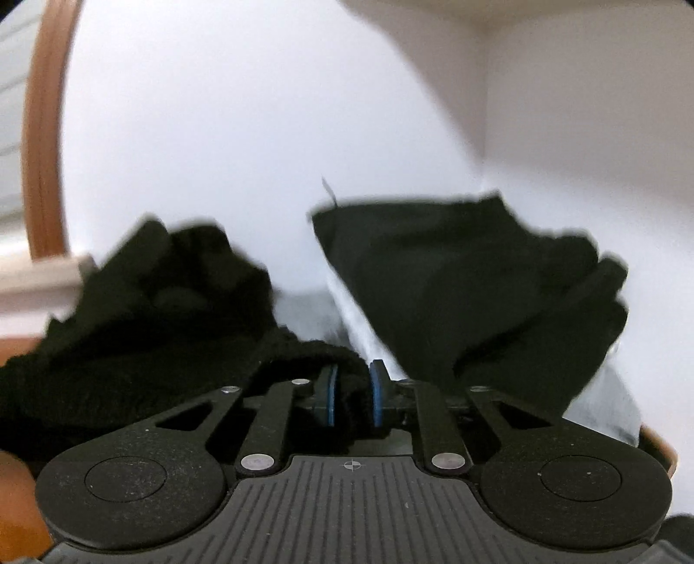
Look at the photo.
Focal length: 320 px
<question>Depth of the spot at pixel (172, 148) from the viewer in inches? Digits only.</question>
<answer>12.3</answer>
<question>Identify the one closer to the camera: the black garment located at (469, 282) or the spot at pixel (136, 516).</question>
<answer>spot at pixel (136, 516)</answer>
<question>I want to know how far the black garment located at (469, 282) is from the spot at pixel (136, 516). Give it in inches. Digits only.</question>
<answer>8.0</answer>
<question>I'd like the distance from the camera to the spot at pixel (538, 316). Give it in inches. Digits only.</question>
<answer>8.2</answer>
<question>How far back from the lens is the spot at pixel (307, 196) in inches? Digits only.</question>
<answer>15.2</answer>
